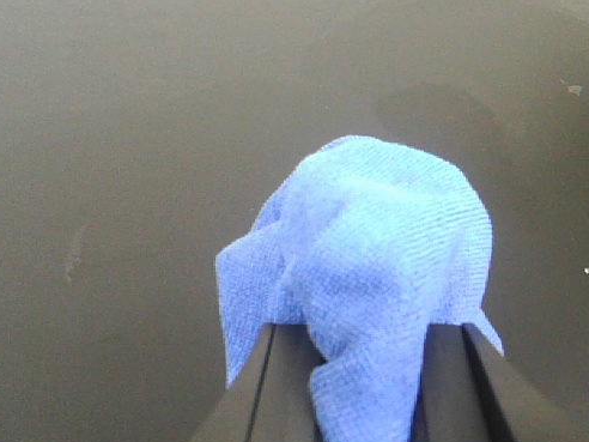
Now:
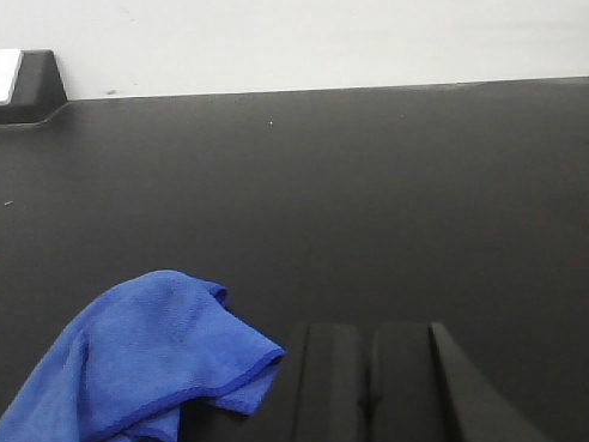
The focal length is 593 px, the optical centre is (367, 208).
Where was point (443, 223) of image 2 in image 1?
[268, 151]
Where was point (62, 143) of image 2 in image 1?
out of view
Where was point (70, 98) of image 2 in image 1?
out of view
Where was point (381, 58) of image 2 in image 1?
out of view
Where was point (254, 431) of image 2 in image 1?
on the gripper
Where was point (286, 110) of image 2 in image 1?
out of view
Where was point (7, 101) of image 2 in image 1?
out of view
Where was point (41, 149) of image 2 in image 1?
out of view
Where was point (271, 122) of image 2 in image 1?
out of view
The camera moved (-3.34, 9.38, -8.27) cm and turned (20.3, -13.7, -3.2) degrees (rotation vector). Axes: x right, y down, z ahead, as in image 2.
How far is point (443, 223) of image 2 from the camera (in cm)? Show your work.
Same point in image 1: (268, 151)
Lens distortion: small
With the camera's turn undone = (268, 151) rotated by (-20.3, 13.7, 3.2) degrees = (409, 364)
Parallax in y = 364 - 223 = 141 px
Pixels from centre = 364 - 208 = 156 px
Depth = (focal length * move down - pixels from centre * move ahead) / parallax = (593 * 9.38 - 156 * (-8.27)) / 141 = (5562.34 - (-1290.12)) / 141 = 6852.46 / 141 = 48.6 cm
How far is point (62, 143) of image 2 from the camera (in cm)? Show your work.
Same point in image 1: out of view, so can't triangulate
Depth by eye: about 66.2 cm
